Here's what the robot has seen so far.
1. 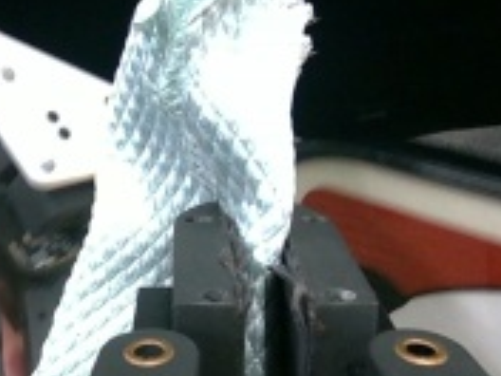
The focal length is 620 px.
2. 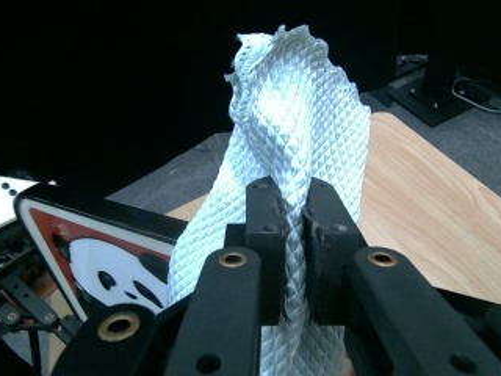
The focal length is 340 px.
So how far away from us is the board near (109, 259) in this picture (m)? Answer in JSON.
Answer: {"answer_m": 0.173}
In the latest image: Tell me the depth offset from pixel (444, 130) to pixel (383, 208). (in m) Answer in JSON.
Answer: {"answer_m": -0.884}
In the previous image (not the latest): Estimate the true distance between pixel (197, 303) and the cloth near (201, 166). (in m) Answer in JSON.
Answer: {"answer_m": 0.031}
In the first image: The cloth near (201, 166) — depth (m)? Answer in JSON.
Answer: {"answer_m": 0.100}
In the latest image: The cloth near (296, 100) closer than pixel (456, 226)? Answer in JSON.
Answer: {"answer": true}
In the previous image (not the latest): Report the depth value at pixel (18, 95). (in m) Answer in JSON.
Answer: {"answer_m": 0.190}
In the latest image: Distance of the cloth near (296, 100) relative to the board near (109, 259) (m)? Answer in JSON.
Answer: {"answer_m": 0.129}
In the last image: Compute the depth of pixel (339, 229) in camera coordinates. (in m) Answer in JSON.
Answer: {"answer_m": 0.076}
